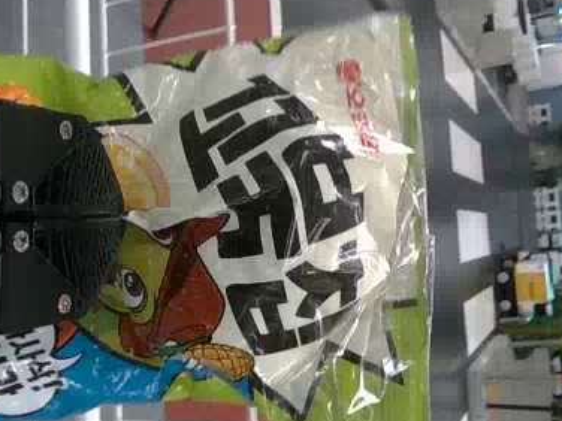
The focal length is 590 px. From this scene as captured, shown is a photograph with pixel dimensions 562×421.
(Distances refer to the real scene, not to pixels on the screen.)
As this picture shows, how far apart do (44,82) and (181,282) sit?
0.09 m

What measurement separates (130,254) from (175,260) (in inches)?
0.61

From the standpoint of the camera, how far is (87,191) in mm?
153

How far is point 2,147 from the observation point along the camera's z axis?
0.412 ft

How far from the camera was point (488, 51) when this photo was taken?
6.40 metres

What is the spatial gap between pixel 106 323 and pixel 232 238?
52 mm

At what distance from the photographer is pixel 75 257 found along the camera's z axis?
0.15 meters

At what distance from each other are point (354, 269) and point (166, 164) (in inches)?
2.69

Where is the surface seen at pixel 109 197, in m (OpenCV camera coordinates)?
(-0.046, -0.003, 0.161)

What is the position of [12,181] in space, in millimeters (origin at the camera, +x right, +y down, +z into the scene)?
(-57, -6, 129)

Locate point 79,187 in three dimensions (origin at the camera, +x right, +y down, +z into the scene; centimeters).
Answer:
(-5.0, -0.6, 15.0)

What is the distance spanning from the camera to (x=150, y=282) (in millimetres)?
188

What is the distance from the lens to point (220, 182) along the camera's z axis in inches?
7.15

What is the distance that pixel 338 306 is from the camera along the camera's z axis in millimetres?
175

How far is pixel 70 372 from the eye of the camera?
0.19 metres

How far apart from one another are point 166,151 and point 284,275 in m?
0.06

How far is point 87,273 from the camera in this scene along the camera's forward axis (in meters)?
0.15

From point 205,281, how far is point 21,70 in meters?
0.10
